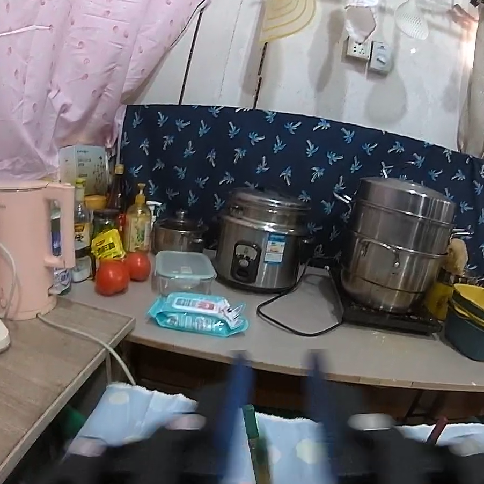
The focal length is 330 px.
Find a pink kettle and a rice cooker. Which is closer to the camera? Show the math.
Pink kettle: pixel (18, 206), depth ≈ 41.8 cm
Rice cooker: pixel (265, 240), depth ≈ 83.4 cm
Depths: 41.8 < 83.4
Closer: pink kettle
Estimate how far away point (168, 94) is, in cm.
107.5
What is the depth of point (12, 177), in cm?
56.9
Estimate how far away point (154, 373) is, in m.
0.669
